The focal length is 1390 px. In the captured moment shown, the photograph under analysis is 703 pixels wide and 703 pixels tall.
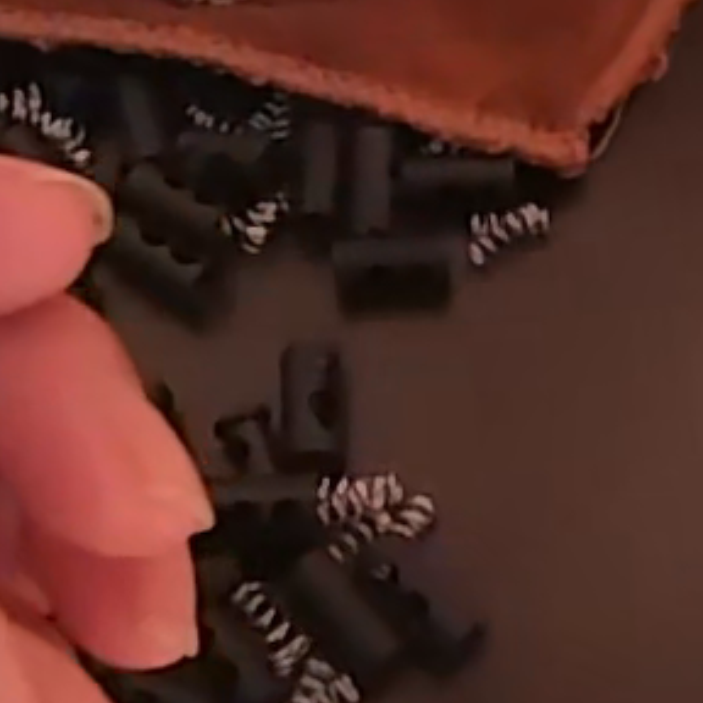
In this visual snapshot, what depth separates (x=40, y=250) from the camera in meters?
0.125

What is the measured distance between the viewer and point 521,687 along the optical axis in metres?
0.387

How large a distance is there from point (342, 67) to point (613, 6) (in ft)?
0.160

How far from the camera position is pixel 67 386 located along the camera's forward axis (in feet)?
0.427

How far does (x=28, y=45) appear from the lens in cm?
23.3

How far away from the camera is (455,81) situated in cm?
22.4

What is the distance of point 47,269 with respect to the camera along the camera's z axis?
0.126 metres

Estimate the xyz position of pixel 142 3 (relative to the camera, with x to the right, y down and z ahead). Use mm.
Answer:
(-36, -60, 237)

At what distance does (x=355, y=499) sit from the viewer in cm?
19.9

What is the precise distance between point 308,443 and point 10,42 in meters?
0.089

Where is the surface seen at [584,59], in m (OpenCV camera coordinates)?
(0.039, -0.048, 0.227)

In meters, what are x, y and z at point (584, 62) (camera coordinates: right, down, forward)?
(0.038, -0.048, 0.227)

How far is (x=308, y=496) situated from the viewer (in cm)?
19.2

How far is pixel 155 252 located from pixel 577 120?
70 mm

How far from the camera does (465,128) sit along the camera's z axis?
0.717ft

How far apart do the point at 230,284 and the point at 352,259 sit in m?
0.024
